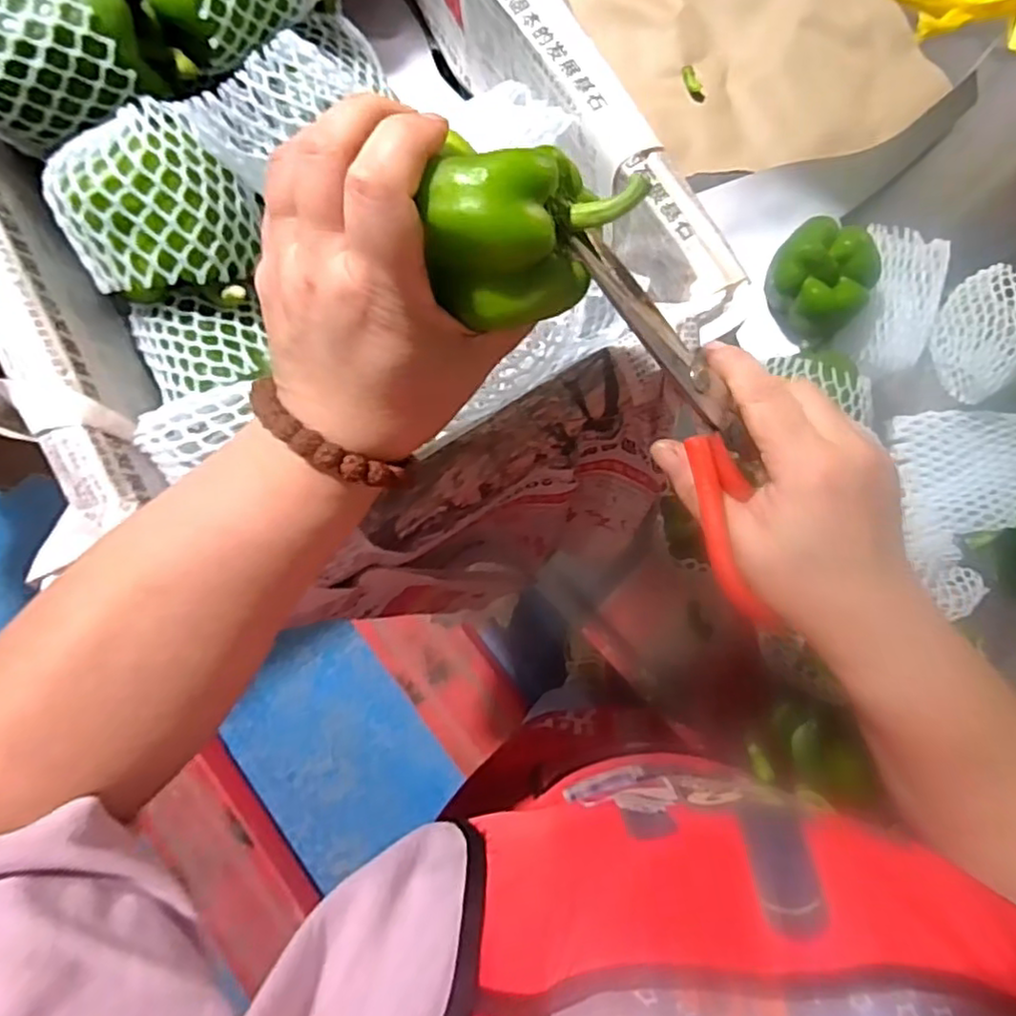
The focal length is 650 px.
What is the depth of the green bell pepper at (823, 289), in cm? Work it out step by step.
Edge pixels: (823, 216), (823, 344)
True size ≈ 11.1 cm
Size in the image = 344 − 216 = 128 px
Depth = focal length × true size ÷ size in the image = 650 × 11.1 ÷ 128 = 56.4 cm
